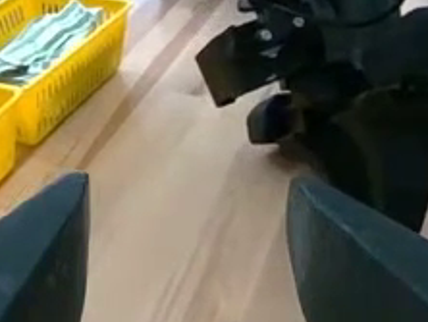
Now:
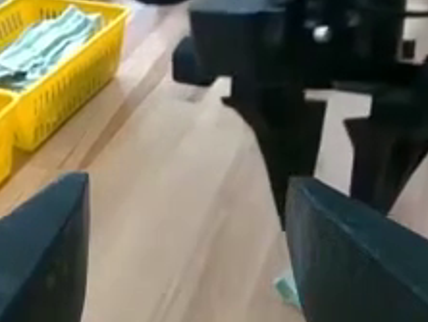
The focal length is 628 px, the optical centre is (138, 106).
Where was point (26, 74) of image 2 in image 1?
[28, 68]
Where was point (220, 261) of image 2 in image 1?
[224, 254]
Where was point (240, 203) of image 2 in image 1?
[243, 196]
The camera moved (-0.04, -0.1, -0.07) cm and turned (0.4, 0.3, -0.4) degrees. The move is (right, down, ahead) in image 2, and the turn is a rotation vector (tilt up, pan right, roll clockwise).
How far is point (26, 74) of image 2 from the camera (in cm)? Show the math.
Match in image 1: (28, 68)
Lens distortion: small
With the camera's turn undone = (28, 68) rotated by (-0.4, -0.3, 0.4) degrees = (25, 72)
Parallax in y = 72 - 74 = -2 px, too small to triangulate
Depth by eye: about 47.6 cm
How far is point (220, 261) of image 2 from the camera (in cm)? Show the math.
Match in image 1: (224, 254)
Lens distortion: small
With the camera's turn undone = (224, 254) rotated by (-0.4, -0.3, 0.4) degrees = (220, 259)
Parallax in y = 259 - 261 = -2 px, too small to triangulate
Depth by eye: about 35.1 cm
